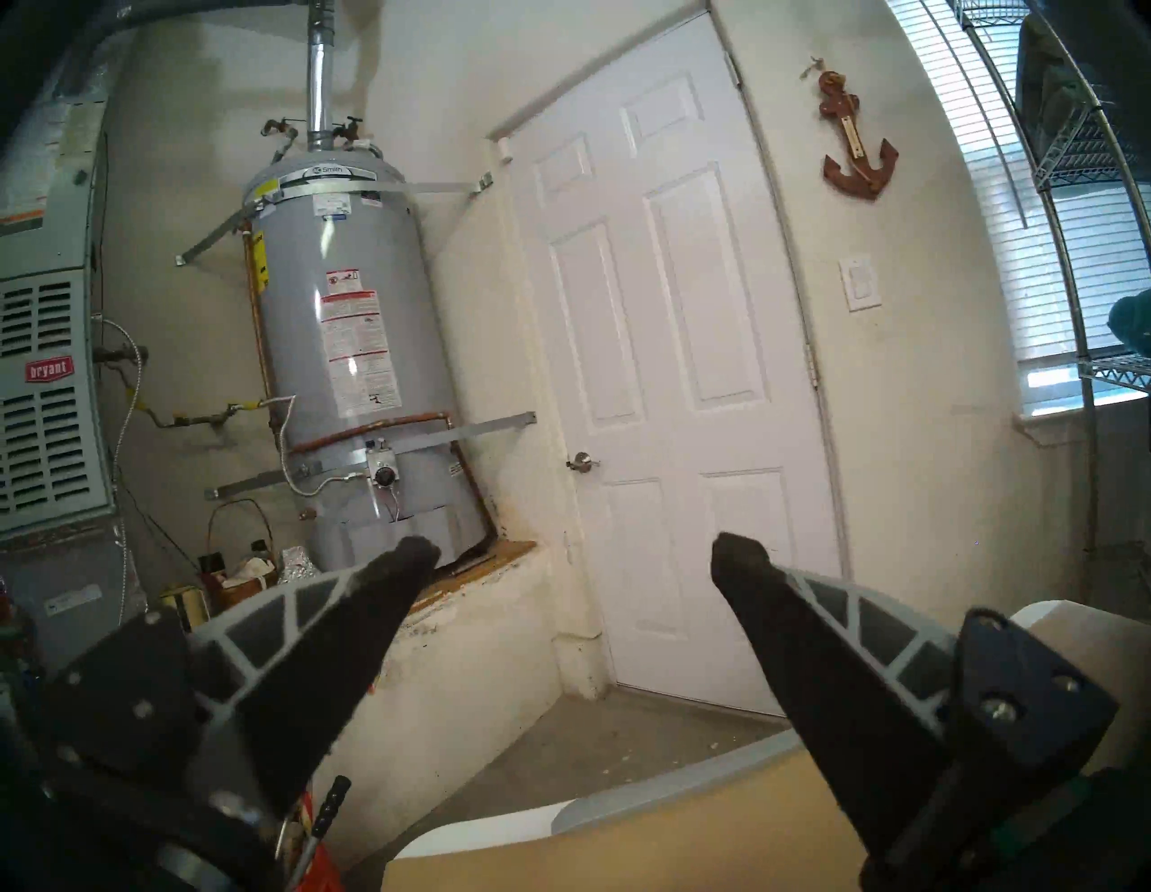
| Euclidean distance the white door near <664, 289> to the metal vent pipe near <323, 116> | 151.8 cm |
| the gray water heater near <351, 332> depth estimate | 131.3 cm |
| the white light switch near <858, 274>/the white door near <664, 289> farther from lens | The white door |
